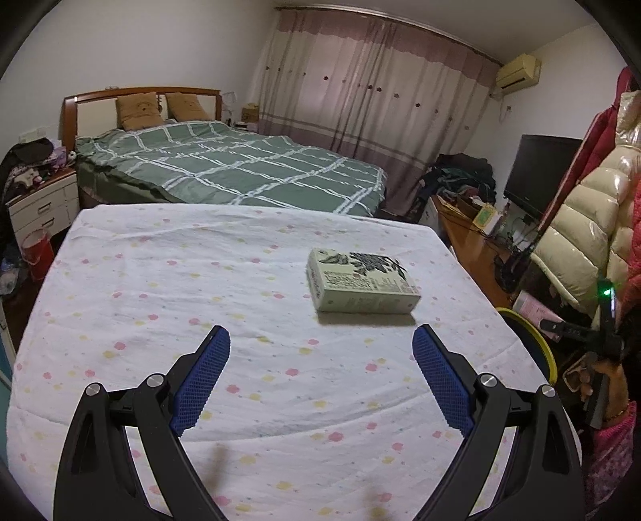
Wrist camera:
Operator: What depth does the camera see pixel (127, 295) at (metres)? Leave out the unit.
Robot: 0.181
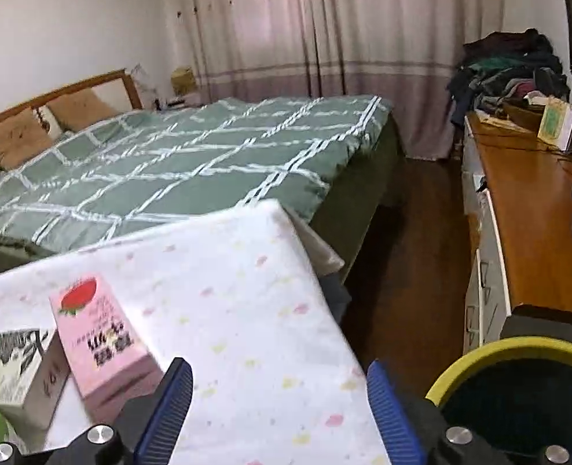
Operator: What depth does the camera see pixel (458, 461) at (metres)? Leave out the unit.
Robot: 0.060
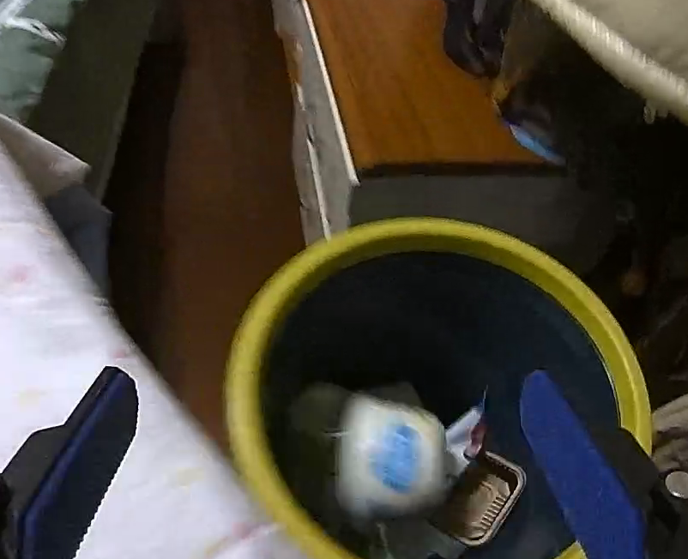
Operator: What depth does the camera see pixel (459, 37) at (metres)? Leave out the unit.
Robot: 0.721
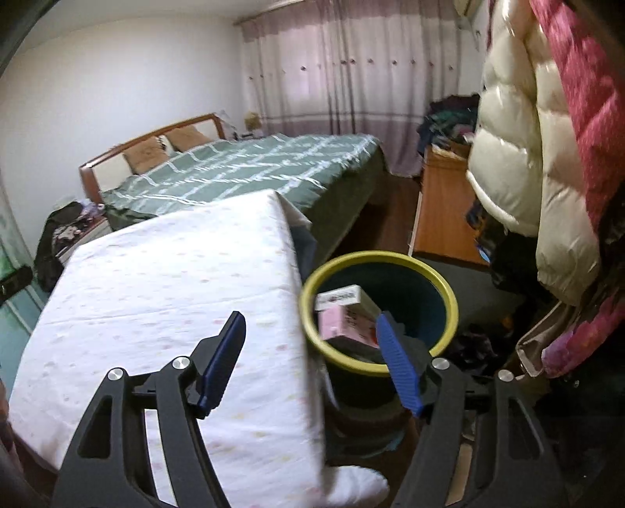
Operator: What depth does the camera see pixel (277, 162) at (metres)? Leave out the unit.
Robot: 1.465
